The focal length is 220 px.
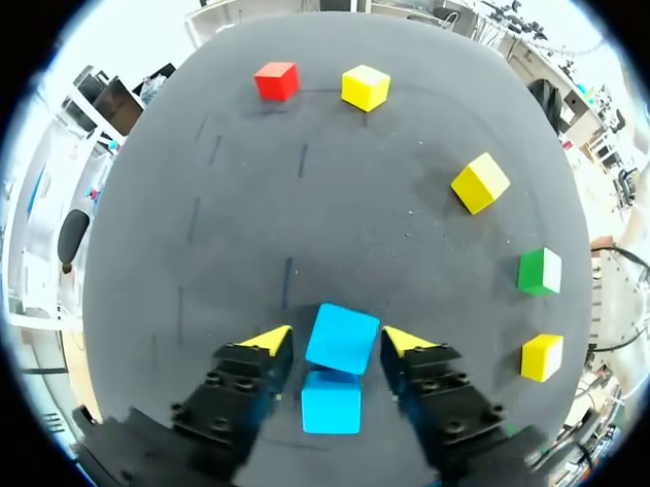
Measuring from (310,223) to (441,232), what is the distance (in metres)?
0.09

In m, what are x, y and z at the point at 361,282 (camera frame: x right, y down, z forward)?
(0.022, 0.024, 0.130)

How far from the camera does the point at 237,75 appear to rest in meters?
0.20

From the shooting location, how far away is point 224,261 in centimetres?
13.8

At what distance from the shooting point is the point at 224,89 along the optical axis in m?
0.19

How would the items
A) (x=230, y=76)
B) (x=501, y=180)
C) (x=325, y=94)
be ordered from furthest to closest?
(x=230, y=76), (x=325, y=94), (x=501, y=180)

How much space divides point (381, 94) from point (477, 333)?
0.679 ft

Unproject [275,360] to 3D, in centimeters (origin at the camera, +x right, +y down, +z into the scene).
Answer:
(-2.1, 4.9, 8.0)

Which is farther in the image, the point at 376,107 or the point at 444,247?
the point at 376,107

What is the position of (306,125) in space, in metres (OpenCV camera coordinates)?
(-0.017, -0.100, 0.163)

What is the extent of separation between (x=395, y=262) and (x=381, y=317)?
3.6cm

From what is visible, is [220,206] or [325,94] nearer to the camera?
[220,206]

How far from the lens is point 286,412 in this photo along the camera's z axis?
11.1cm

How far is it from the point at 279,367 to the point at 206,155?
6.96 inches

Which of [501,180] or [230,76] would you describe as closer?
[501,180]

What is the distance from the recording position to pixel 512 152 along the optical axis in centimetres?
15.2

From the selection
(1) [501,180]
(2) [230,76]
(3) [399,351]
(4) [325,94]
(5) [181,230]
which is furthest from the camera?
(2) [230,76]

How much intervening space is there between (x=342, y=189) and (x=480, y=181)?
0.10 m

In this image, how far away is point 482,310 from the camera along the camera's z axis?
0.12 m

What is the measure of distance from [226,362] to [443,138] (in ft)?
0.72

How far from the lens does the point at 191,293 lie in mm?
133

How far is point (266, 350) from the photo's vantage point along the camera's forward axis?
8.1 centimetres

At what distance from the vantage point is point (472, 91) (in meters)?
0.18
